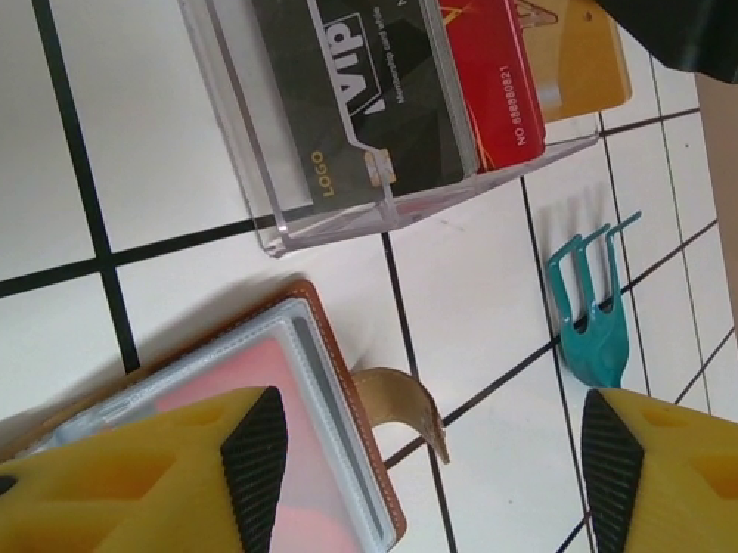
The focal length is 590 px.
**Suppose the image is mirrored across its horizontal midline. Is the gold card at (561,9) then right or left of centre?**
right

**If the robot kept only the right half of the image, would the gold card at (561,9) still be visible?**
yes

